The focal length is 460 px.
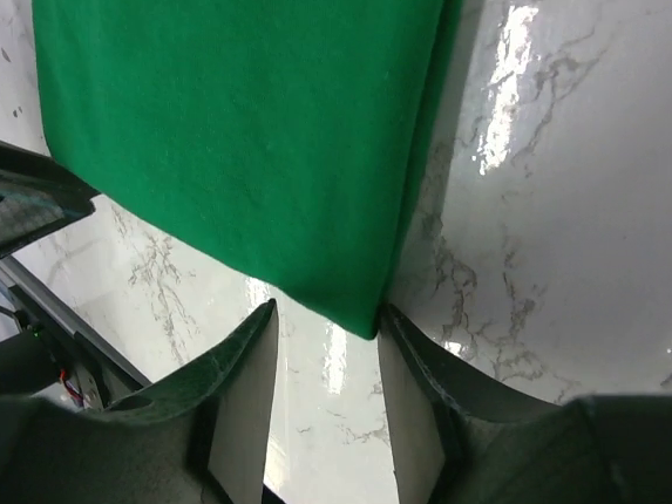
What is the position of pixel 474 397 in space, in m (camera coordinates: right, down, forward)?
(0.023, 0.024, 0.075)

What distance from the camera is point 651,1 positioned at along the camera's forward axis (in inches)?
3.15

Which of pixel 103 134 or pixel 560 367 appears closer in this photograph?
pixel 560 367

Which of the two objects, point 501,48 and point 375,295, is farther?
point 375,295

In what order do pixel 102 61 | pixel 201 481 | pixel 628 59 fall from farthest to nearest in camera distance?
pixel 102 61 → pixel 628 59 → pixel 201 481

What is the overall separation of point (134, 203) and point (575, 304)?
0.18 m

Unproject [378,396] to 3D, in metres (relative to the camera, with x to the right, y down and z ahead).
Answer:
(0.016, 0.054, 0.173)

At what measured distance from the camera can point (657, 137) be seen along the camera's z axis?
87 mm

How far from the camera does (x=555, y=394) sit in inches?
4.84

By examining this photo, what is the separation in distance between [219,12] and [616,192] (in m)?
0.11

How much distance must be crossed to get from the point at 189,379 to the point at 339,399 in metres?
0.11

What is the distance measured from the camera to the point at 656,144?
0.287 ft

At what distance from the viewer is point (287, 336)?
0.647ft

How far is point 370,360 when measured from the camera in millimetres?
167

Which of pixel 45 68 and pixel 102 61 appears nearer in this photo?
pixel 102 61

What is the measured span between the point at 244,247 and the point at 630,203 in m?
0.12

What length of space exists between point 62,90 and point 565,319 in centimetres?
21.8

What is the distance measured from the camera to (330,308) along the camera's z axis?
151 millimetres

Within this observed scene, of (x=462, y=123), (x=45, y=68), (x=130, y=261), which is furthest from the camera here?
(x=130, y=261)

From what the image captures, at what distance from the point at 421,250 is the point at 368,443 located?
0.320 ft

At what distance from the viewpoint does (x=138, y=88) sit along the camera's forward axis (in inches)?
6.56

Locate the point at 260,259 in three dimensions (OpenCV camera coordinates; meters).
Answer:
(-0.026, 0.003, 0.158)

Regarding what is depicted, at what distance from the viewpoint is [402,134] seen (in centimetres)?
11.1
